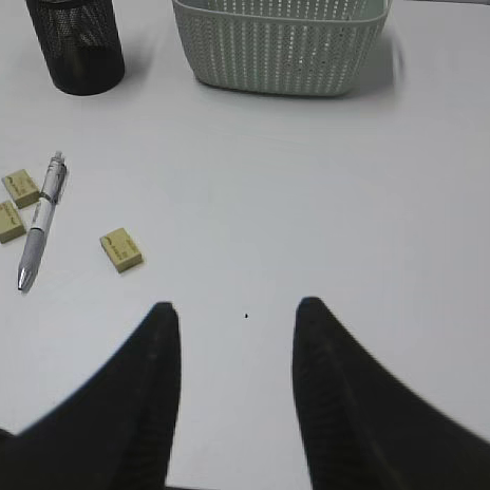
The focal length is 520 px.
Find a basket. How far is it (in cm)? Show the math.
Position in the image: (266, 46)
Endpoints: (184, 48), (370, 48)
Apparent size = 370 − 184 = 186 px
True size ≈ 17.1 cm
Distance = focal length × true size / apparent size = 520 × 17.1 / 186 = 47.8 cm
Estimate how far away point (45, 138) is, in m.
0.48
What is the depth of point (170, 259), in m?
0.40
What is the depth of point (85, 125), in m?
0.49
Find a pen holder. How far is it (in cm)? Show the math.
Position in the image: (76, 31)
Endpoints: (42, 51), (117, 35)
Apparent size = √((117 − 42)² + (51 − 35)²) = 77 px
True size ≈ 7.2 cm
Distance = focal length × true size / apparent size = 520 × 7.2 / 77 = 48.6 cm
